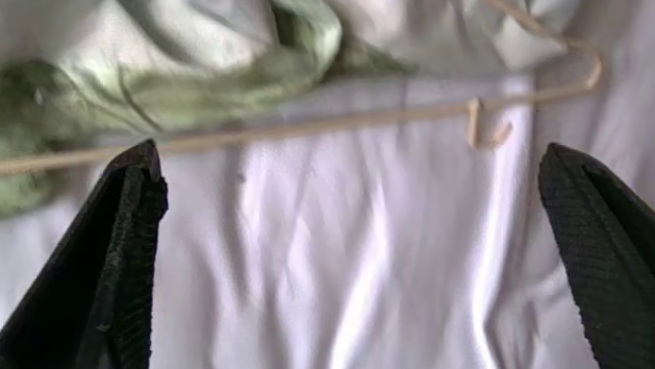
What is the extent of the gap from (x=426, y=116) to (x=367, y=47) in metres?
0.07

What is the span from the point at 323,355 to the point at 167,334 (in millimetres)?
77

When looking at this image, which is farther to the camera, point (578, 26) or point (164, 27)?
point (578, 26)

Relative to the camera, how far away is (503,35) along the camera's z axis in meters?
0.28

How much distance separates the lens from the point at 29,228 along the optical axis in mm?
253

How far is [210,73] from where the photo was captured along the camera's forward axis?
22.2 centimetres

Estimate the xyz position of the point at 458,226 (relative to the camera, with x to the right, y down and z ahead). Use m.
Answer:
(0.063, 0.021, 0.331)

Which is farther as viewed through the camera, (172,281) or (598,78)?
(598,78)

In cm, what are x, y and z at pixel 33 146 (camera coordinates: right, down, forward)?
(-10.6, -1.4, 23.8)

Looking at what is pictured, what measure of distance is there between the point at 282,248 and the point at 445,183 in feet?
0.27

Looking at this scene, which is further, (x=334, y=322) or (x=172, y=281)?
(x=334, y=322)

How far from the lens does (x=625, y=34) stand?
34.1 cm

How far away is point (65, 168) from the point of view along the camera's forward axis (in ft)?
0.83

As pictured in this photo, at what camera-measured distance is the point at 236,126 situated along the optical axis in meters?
0.28

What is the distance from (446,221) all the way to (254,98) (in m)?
0.13

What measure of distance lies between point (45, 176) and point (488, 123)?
0.647 feet

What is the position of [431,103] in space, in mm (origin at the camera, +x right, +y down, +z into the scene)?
(46, -36, 307)

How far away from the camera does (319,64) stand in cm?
23.5

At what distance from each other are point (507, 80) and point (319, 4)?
0.12 m

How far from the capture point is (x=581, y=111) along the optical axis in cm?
34.2

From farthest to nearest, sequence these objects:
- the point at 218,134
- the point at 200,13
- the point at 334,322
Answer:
the point at 334,322 > the point at 218,134 > the point at 200,13

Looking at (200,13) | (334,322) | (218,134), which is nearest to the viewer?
(200,13)

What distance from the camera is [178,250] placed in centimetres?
28.0
